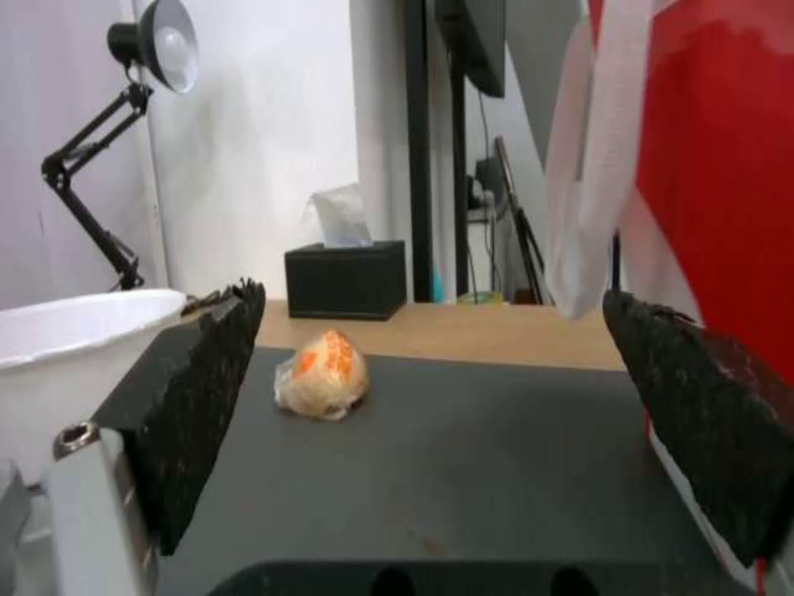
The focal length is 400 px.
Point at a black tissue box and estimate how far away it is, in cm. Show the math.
Position in the image: (356, 282)
Endpoints: (287, 283), (405, 280)
Apparent size = sqrt((405 - 287)^2 + (283 - 280)^2) = 118 px
True size: about 22.4 cm
Distance from the camera = focal length * true size / apparent size = 400 * 22.4 / 118 = 75.9 cm
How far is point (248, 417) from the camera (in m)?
0.433
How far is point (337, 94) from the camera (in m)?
0.809
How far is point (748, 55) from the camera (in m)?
0.135
